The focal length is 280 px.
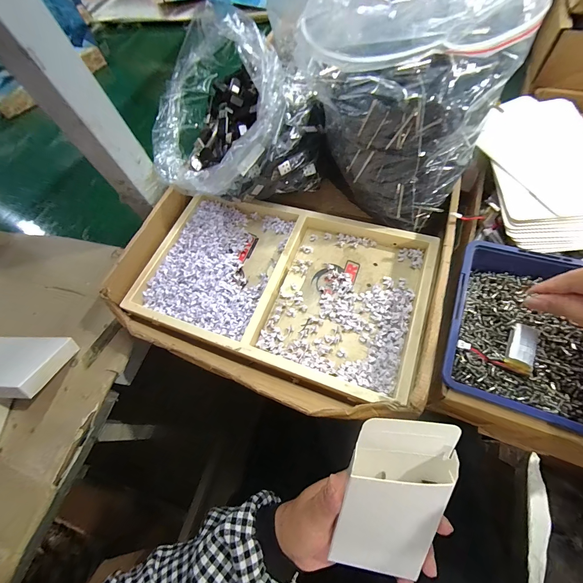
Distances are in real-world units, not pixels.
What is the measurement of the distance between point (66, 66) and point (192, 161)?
0.15 meters

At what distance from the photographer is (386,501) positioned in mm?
196

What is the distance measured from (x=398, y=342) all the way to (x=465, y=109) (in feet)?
0.71

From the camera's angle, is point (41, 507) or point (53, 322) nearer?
point (41, 507)

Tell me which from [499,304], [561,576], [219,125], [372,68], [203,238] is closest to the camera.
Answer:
[372,68]

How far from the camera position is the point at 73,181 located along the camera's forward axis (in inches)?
20.92

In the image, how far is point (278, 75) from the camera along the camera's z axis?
305 mm

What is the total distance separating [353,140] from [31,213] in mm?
584

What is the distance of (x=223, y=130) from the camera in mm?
400

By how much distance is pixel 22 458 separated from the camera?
0.987 ft

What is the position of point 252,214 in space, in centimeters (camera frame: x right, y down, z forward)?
(-5.3, -10.6, 38.0)

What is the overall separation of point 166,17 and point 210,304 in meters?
0.97

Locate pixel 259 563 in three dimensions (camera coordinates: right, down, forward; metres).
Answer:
(-0.027, 0.229, 0.233)

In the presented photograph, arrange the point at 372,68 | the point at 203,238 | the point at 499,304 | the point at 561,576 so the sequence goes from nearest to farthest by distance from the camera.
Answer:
the point at 372,68, the point at 499,304, the point at 203,238, the point at 561,576

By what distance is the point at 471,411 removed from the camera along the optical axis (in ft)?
0.71

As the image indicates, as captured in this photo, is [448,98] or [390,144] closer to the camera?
[448,98]

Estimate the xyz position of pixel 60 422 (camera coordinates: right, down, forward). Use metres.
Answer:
(-0.254, 0.144, 0.305)

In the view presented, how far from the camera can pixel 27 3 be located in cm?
20.2

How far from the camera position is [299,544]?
0.22m

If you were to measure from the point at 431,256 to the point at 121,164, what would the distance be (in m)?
0.35

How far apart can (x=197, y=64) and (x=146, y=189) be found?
0.580 ft

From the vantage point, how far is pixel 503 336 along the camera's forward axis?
0.25m

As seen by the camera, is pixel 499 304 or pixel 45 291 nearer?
pixel 499 304
